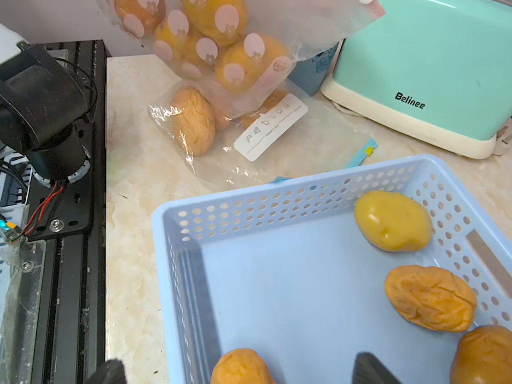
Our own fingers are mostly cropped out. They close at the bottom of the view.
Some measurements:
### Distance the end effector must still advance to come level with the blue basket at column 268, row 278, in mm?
~217 millimetres

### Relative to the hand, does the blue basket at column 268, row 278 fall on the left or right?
right

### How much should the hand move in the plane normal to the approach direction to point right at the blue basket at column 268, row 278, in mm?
31 millimetres right / 146 millimetres down

